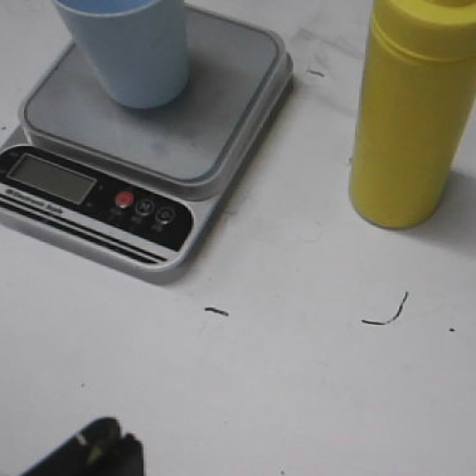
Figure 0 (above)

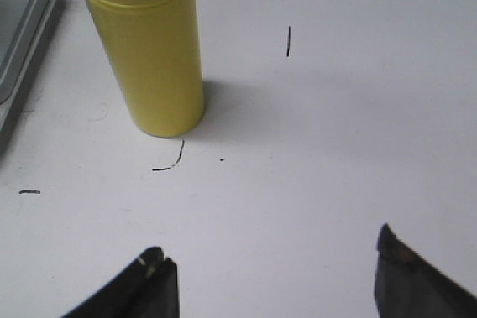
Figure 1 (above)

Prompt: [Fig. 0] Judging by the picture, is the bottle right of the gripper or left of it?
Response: Right

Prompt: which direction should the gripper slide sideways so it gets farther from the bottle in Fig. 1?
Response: Right

